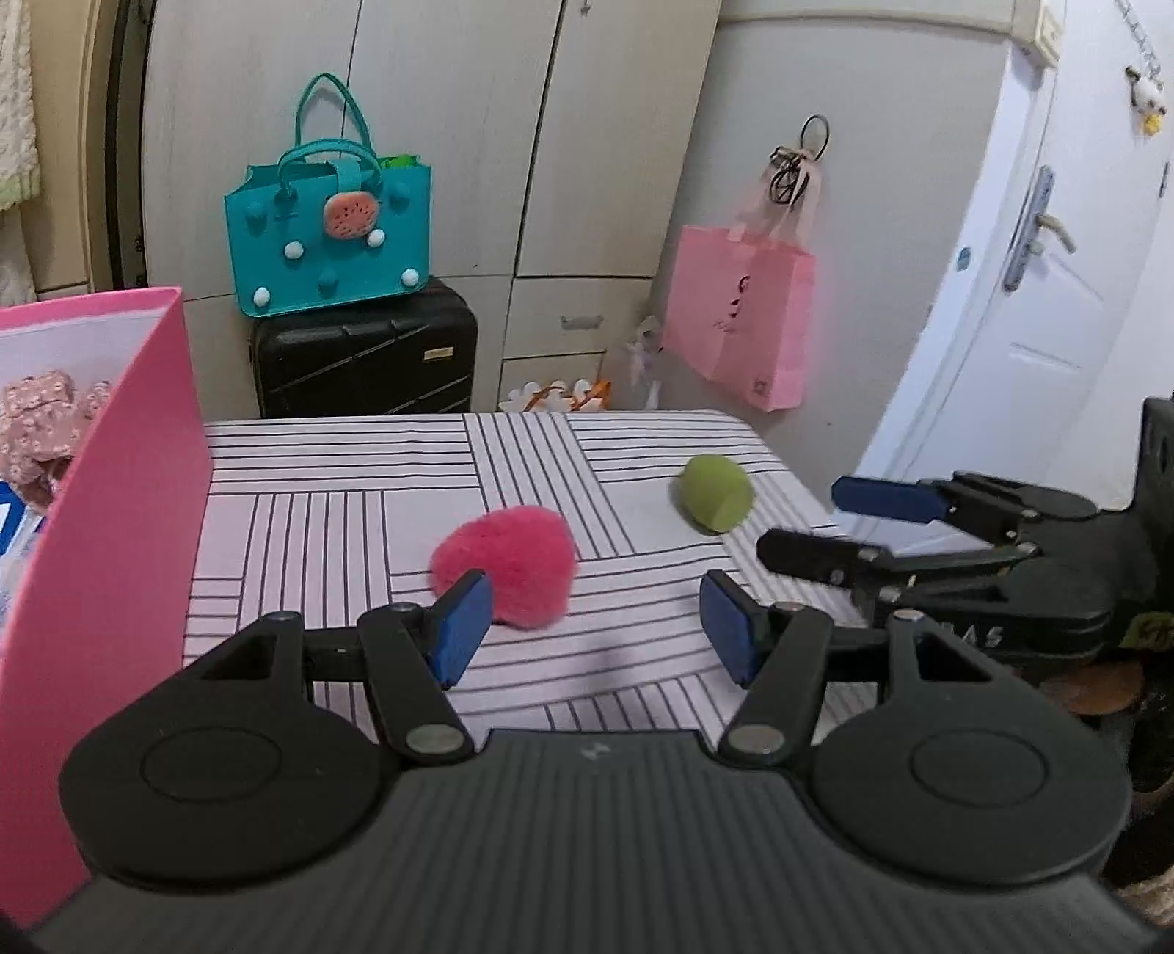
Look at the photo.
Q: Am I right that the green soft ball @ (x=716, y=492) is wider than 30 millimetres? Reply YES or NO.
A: YES
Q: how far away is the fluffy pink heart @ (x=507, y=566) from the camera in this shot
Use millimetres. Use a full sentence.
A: Relative to the camera, the fluffy pink heart @ (x=507, y=566) sits at a depth of 216 millimetres.
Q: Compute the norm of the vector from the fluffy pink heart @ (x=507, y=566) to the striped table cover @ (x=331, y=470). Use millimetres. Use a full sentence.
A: The estimated distance from the striped table cover @ (x=331, y=470) to the fluffy pink heart @ (x=507, y=566) is 135 millimetres.
